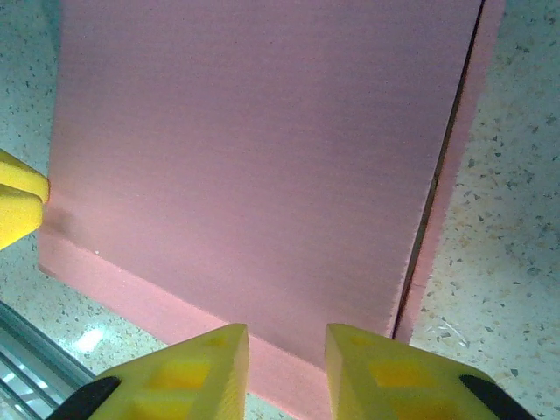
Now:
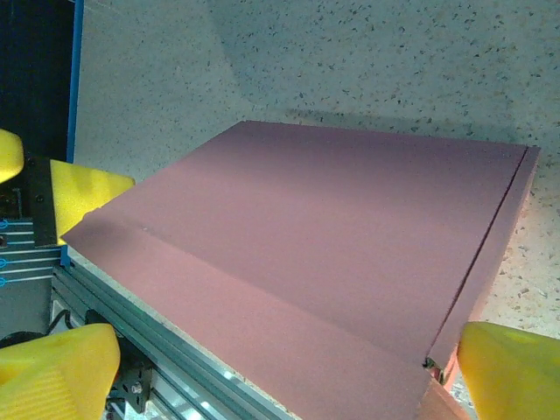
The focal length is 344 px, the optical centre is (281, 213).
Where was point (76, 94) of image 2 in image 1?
out of view
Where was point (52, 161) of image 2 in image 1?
moved
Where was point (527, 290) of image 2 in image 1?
[448, 334]
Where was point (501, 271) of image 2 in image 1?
[423, 308]
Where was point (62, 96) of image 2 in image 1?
out of view
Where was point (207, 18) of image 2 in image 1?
out of view
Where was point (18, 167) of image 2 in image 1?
moved
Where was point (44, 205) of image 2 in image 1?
out of view
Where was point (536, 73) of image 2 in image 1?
[525, 47]
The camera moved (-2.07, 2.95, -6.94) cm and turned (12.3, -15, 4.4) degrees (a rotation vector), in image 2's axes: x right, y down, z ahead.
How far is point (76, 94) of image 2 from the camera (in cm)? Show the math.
Same point in image 1: out of view, so can't triangulate
Estimated depth ≈ 64.1 cm
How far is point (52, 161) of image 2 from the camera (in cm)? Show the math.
Same point in image 1: it moved, so can't triangulate
Estimated depth ≈ 22.6 cm
